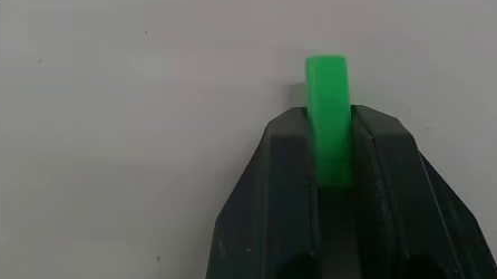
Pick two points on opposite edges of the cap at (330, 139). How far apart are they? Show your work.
Physical span ≈ 2.9 cm
Edges: (325, 55), (333, 187)
Span in pixels = √((333 - 325)² + (187 - 55)²) = 132 px
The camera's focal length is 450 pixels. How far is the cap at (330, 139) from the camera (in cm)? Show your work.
Distance from the camera = focal length · physical span / span in pixels = 450 · 2.9 / 132 = 9.9 cm
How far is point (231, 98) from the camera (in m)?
0.110
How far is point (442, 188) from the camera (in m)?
0.069
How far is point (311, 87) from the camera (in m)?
0.095
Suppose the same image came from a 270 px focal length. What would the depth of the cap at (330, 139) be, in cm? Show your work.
Distance from the camera = focal length · physical span / span in pixels = 270 · 2.9 / 132 = 5.9 cm
